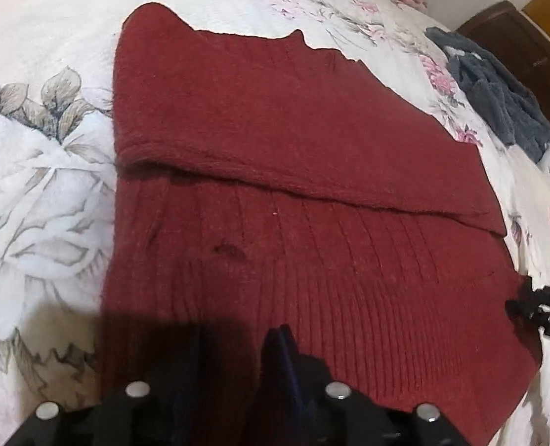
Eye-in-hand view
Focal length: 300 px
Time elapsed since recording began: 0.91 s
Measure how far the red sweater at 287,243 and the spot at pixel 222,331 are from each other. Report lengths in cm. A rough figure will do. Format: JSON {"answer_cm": 6}
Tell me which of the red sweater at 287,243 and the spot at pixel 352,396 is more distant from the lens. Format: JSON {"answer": "red sweater at 287,243"}
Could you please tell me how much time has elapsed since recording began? The elapsed time is 0.91 s.
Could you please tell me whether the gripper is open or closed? It appears to be open.
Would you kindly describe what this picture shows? A dark red ribbed garment lies partly folded on a floral-patterned sheet, with dark gripper parts at the bottom edge and a bluish-grey cloth in the upper right corner.
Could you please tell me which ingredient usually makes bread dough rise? Yeast.
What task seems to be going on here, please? A dark red garment seems to be being folded on a floral sheet.
